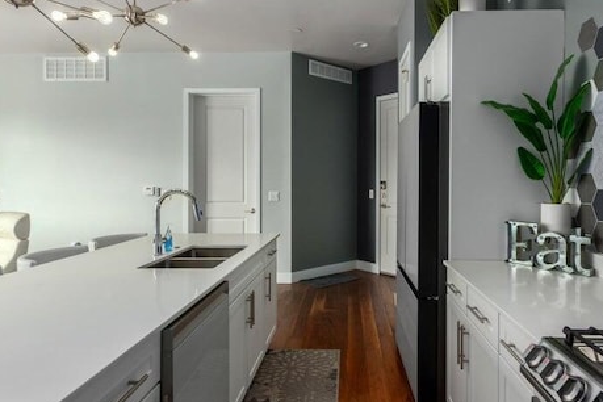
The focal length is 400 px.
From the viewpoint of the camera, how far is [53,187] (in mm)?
5185

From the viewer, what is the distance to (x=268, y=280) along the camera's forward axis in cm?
277

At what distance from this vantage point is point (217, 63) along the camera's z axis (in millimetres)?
4955

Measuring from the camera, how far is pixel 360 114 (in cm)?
554

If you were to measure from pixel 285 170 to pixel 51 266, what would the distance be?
10.5 ft

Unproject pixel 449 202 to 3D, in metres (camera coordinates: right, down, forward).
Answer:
(0.77, 0.01, 2.01)

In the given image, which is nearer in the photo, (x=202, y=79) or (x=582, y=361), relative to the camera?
(x=582, y=361)

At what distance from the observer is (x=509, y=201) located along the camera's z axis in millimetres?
1990

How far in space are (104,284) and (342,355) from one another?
1.86 metres

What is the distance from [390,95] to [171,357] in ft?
15.1

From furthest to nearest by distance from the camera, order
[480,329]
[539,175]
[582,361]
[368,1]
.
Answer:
[368,1] → [539,175] → [480,329] → [582,361]

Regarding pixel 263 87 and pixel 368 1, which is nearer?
pixel 368 1

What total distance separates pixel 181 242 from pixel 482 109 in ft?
6.69

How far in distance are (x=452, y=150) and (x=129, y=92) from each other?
14.3 feet

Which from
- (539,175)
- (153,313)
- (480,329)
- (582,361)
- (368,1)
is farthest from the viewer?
(368,1)

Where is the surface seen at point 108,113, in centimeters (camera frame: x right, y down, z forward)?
(-239, -110, 510)

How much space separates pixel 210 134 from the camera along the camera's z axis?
5.15 meters

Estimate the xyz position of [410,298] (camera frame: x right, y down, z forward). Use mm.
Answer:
(636, 565, 2290)

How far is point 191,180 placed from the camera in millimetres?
5038

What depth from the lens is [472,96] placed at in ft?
6.49

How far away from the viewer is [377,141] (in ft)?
17.3

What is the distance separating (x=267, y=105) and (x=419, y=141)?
3.16m
